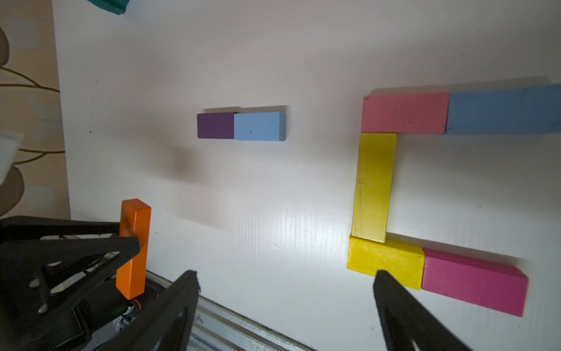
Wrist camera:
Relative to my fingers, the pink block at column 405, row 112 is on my right.
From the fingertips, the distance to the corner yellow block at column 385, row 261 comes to twelve centimetres.
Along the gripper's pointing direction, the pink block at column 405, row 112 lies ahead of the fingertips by ten centimetres.
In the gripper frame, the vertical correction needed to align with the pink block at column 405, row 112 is six centimetres up.
